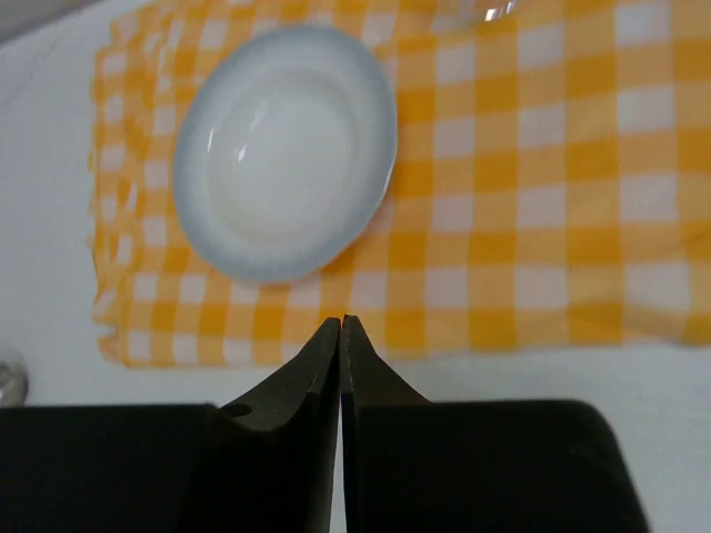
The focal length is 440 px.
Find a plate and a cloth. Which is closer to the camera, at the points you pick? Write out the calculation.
Plate: pixel (287, 143), depth ≈ 32.6 cm
Cloth: pixel (541, 219), depth ≈ 24.4 cm
Comparison: 24.4 < 32.6
Closer to the camera: cloth
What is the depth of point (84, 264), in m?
0.425
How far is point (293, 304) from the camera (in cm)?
30.6
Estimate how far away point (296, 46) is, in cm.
30.2
